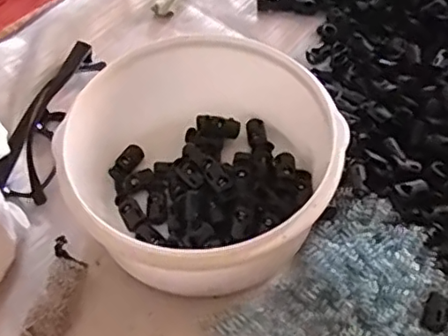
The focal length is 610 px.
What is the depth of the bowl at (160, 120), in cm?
37.4
